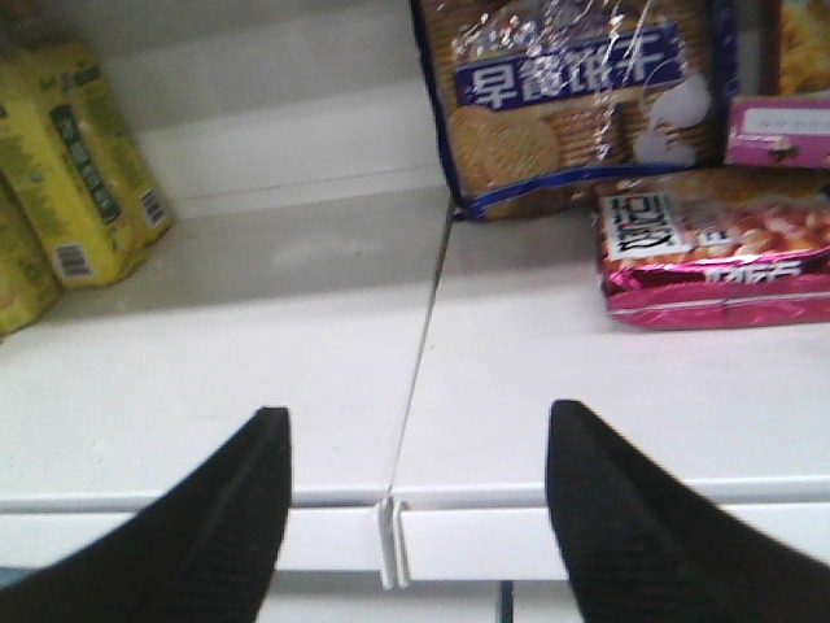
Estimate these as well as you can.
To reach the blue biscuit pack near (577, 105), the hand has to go right.
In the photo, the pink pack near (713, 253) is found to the right of the gripper.
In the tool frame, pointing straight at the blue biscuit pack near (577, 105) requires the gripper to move up.
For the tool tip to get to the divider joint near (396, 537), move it 0.3 inches to the left, 4.3 inches down and 4.0 inches forward.
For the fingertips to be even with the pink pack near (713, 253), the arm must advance 6.5 inches.
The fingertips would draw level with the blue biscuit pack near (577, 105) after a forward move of 12.6 inches.
